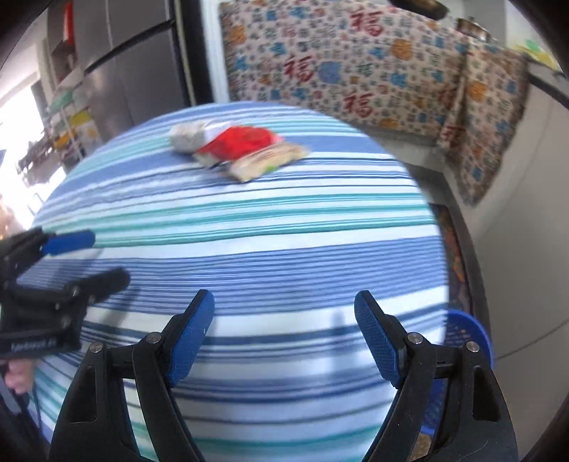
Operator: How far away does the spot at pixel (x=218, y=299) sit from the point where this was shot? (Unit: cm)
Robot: about 15.3 cm
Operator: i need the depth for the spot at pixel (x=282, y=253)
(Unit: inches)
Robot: about 7.0 in
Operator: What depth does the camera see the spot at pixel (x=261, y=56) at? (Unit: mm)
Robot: about 628 mm
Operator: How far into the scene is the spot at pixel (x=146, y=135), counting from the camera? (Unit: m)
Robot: about 0.359 m
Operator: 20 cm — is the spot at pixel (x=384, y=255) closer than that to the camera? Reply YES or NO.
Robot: YES
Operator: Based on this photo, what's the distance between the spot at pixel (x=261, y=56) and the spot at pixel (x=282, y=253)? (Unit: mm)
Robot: about 837 mm
